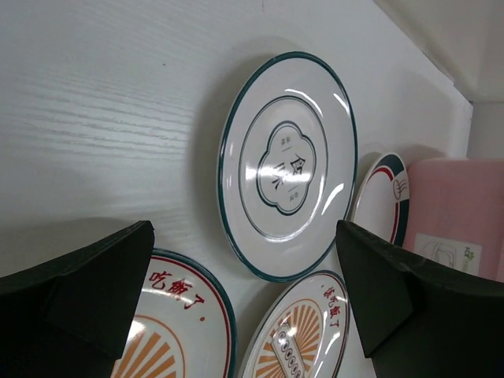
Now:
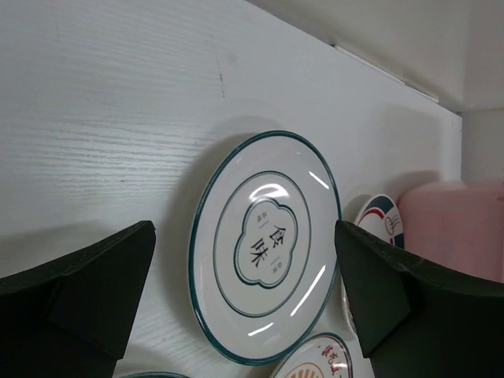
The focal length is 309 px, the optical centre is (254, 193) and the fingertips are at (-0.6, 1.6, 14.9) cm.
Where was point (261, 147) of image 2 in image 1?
[291, 67]
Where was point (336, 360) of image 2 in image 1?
[335, 303]
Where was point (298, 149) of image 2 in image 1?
[325, 80]
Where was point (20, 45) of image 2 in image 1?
out of view
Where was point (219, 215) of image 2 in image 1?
[248, 126]
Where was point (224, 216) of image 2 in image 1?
[252, 129]
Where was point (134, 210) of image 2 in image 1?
[171, 101]
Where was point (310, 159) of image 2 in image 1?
[335, 95]
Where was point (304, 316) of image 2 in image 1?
[313, 250]
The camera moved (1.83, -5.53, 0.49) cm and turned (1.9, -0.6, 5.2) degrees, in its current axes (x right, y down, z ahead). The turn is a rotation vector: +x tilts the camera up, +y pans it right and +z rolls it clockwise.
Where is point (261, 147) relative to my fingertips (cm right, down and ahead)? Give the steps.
Match in image 1: (291, 67)
Lens distortion: small
Without the rotation = (291, 67) rotated by (-1.9, 0.6, -5.2) degrees = (283, 76)
Parallax in y = 76 − 147 = -71 px
Pixels from centre = 76 − 193 = -117 px
Depth = (focal length × move down − pixels from centre × move ahead) ÷ parallax = (309 × (-5.53) − (-117) × 0.49) ÷ (-71) = (-1708.77 − (-57.33)) ÷ (-71) = -1651.44 ÷ (-71) = 23.3 cm
Right of the camera = (x − centre x) × depth ÷ focal length = (261 − 254) × 23.3 ÷ 309 = 0.5 cm
Down from the camera = (y − centre y) × depth ÷ focal length = (147 − 193) × 23.3 ÷ 309 = -3.5 cm
Offset = (right, down, depth) − fingertips = (0.5, -3.5, 23.3) − (-0.6, 1.6, 14.9) = (1.1, -5.1, 8.4) cm
Would closing now pinch that exact spot? no
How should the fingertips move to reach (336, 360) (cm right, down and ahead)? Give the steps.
Match in image 1: (335, 303)
Lens distortion: small
Without the rotation = (335, 303) rotated by (-1.9, 0.6, -5.2) degrees = (350, 307)
Parallax in y = 307 − 360 = -53 px
Pixels from centre = 307 − 193 = 114 px
Depth = (focal length × move down − pixels from centre × move ahead) ÷ parallax = (309 × (-5.53) − 114 × 0.49) ÷ (-53) = (-1708.77 − 55.86) ÷ (-53) = -1764.63 ÷ (-53) = 33.3 cm
Right of the camera ≈ 9.0 cm
Down from the camera ≈ 18.1 cm
Offset = (right, down, depth) − fingertips = (9.0, 18.1, 33.3) − (-0.6, 1.6, 14.9) = (9.6, 16.5, 18.4) cm
Would closing now pinch that exact spot? no
